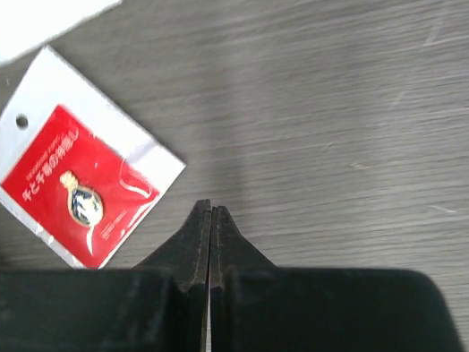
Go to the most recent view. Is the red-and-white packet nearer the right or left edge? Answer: left
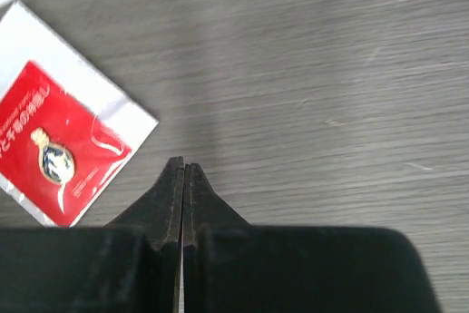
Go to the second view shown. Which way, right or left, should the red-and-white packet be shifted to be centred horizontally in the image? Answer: right
